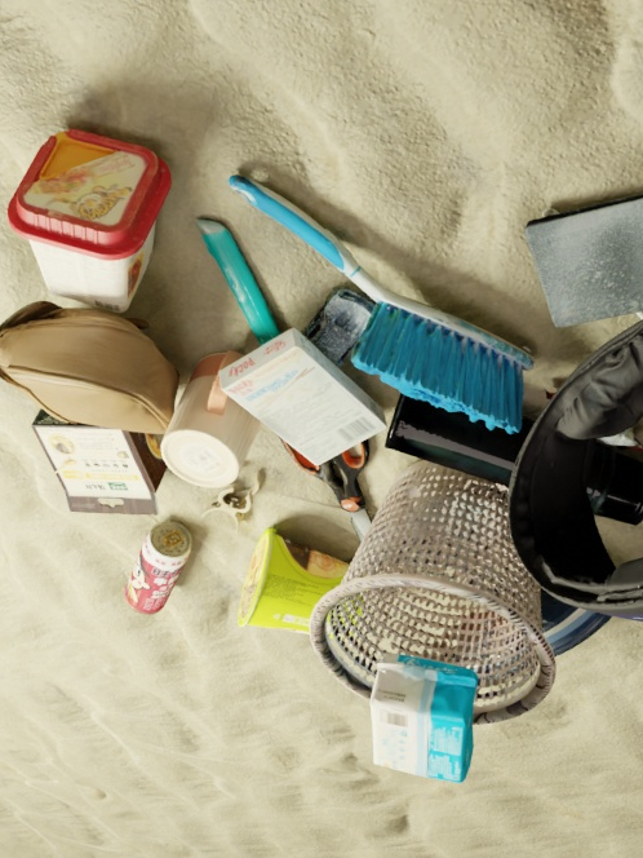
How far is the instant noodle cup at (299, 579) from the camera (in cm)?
130.2
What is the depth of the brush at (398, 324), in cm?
101.0
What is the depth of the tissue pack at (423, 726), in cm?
108.2
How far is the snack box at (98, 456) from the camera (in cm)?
126.4
